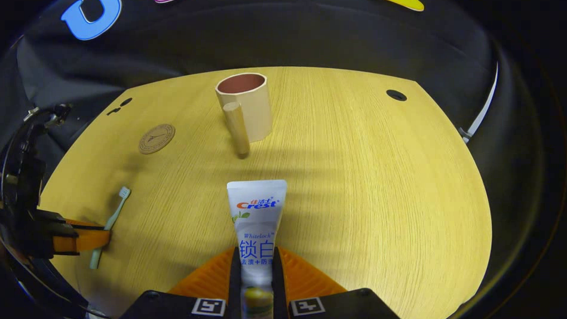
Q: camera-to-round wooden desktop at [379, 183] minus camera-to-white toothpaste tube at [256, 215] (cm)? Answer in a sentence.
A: It's 11.9 centimetres farther away.
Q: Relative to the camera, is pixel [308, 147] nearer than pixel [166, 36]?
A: Yes
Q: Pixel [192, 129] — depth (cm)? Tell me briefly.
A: Estimated at 34.9 centimetres.
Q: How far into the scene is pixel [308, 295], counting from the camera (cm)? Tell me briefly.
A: Maybe 7.4 centimetres.
